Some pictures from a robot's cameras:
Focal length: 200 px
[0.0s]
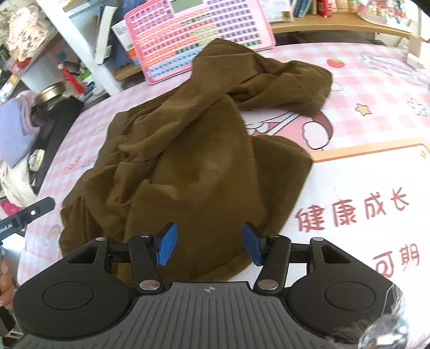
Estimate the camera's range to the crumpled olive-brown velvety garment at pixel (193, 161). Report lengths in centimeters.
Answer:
20.6cm
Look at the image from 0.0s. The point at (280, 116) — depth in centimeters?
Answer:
25.0cm
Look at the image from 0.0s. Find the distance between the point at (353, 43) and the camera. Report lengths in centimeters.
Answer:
29.2cm
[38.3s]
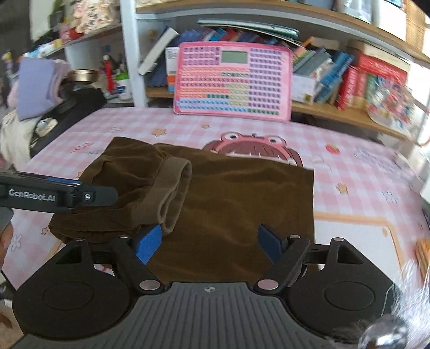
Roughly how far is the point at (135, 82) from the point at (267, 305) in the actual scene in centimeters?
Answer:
65.0cm
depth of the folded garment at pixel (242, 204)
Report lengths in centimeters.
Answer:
26.0cm
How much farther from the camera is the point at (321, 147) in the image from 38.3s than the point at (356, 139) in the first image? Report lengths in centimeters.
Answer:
20.3cm
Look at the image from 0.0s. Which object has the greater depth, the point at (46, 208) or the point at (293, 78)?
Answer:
the point at (293, 78)
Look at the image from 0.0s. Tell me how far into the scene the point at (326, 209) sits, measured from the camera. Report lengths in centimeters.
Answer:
17.1cm
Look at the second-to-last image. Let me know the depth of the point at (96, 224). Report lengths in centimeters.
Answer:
22.3cm
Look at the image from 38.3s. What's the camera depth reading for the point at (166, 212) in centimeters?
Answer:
21.6cm
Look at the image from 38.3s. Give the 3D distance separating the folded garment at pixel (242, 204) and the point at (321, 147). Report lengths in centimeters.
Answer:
27.1cm
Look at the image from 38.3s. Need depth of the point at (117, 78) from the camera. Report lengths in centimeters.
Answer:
61.3cm
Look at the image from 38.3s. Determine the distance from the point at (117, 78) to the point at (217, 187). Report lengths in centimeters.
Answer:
60.9cm
